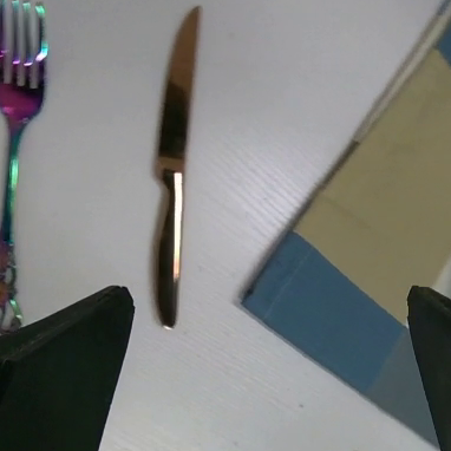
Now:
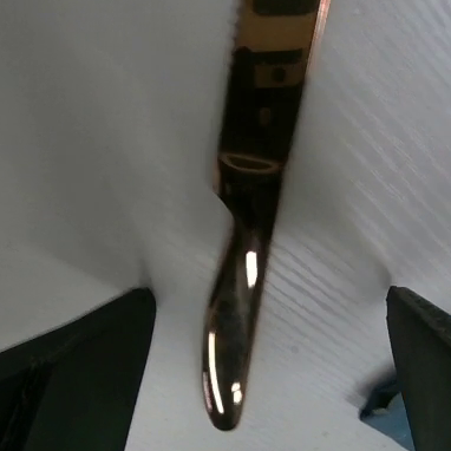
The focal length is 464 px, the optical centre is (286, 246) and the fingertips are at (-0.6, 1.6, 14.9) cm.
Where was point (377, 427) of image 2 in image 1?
[251, 311]
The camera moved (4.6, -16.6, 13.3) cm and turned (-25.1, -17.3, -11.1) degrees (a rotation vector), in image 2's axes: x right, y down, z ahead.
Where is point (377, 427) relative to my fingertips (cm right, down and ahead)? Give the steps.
In image 1: (251, 311)
Lens distortion: small
Without the rotation = (251, 311) rotated by (25.1, 17.3, 11.1) degrees = (404, 108)
Parallax in y = 108 - 427 = -319 px
Pixels from centre = 108 - 246 = -138 px
Depth = (focal length × move down - pixels from centre × move ahead) / parallax = (464 × (-16.6) - (-138) × 13.3) / (-319) = (-7702.4 - (-1835.4)) / (-319) = -5867 / (-319) = 18.4 cm
Right of the camera = (x - centre x) × depth / focal length = (377 - 286) × 18.4 / 464 = 3.6 cm
Down from the camera = (y - centre y) × depth / focal length = (427 - 246) × 18.4 / 464 = 7.2 cm
From the fingertips = (right, down, depth) - fingertips = (3.6, 7.2, 18.4) - (-0.6, 1.6, 14.9) = (4.2, 5.6, 3.5) cm
If I closed now, would that point be between the fingertips? no
